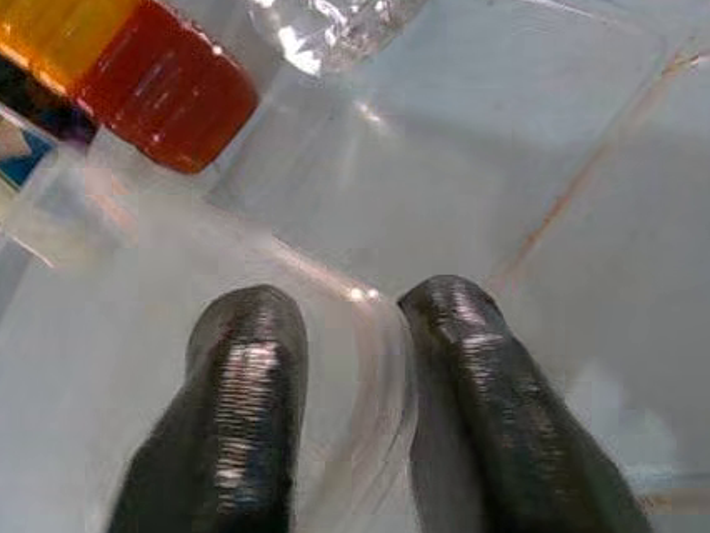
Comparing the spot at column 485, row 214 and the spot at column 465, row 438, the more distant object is the spot at column 485, row 214.
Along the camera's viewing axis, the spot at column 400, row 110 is 7.9 inches out.
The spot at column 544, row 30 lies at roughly 6.6 inches from the camera.
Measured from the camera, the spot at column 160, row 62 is 10.4 inches away.
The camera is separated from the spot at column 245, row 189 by 10.4 inches.
